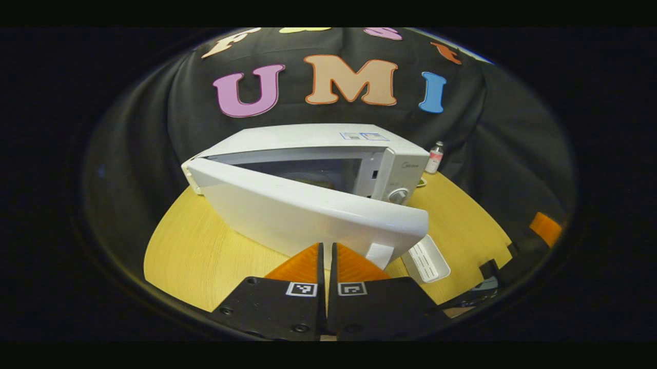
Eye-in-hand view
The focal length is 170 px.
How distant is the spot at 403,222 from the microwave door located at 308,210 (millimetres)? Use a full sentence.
Measured point to point, the microwave door located at 308,210 and the spot at 403,222 are 81 millimetres apart.

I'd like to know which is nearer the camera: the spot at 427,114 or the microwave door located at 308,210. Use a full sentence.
Between the spot at 427,114 and the microwave door located at 308,210, the one closer to the camera is the microwave door located at 308,210.

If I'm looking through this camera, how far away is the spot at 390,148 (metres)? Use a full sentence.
The camera sees the spot at 390,148 at a depth of 0.242 metres.

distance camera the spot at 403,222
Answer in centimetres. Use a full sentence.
The range from the camera to the spot at 403,222 is 12.0 centimetres.

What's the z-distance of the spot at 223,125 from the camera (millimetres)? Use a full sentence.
The z-distance from the camera to the spot at 223,125 is 539 millimetres.

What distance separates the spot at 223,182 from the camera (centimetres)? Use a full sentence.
The camera is separated from the spot at 223,182 by 16.8 centimetres.

